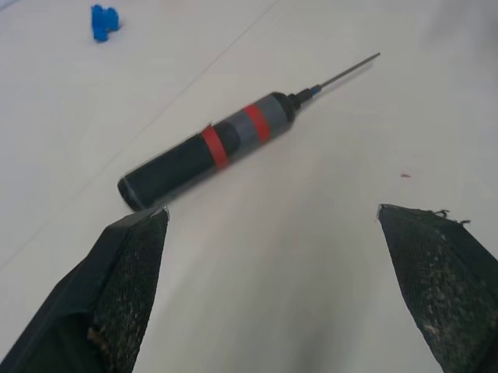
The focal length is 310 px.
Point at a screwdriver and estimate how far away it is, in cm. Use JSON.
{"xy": [152, 184], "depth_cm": 22.5}
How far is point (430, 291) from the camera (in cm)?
7.4
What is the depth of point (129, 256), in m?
0.070
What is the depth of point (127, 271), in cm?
6.8
